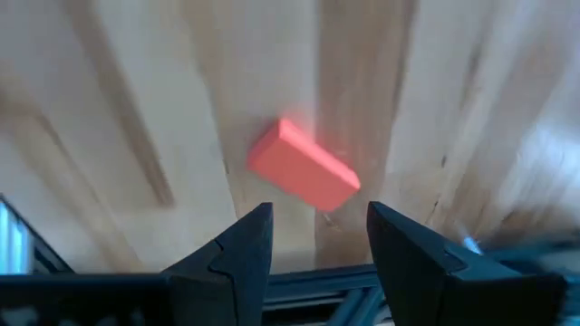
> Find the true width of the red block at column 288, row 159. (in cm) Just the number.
3.2
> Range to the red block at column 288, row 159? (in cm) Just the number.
15.6
